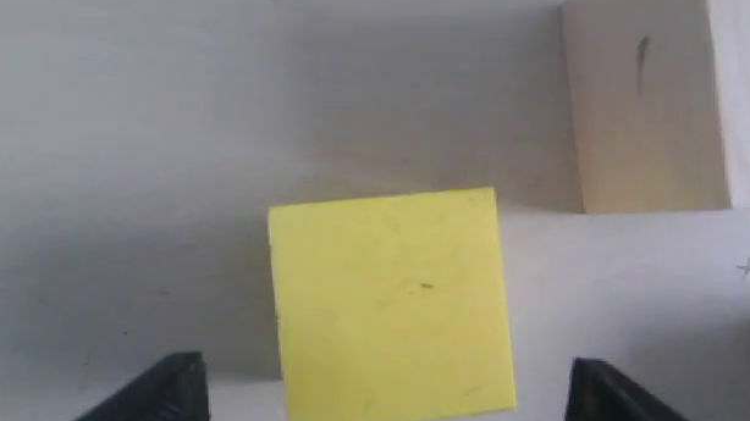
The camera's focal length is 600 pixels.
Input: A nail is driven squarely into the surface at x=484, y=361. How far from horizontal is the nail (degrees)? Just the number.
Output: 86
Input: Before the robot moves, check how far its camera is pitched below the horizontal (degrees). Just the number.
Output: 83
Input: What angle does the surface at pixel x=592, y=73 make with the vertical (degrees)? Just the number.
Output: 1
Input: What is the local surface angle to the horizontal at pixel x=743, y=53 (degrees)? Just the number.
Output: 0
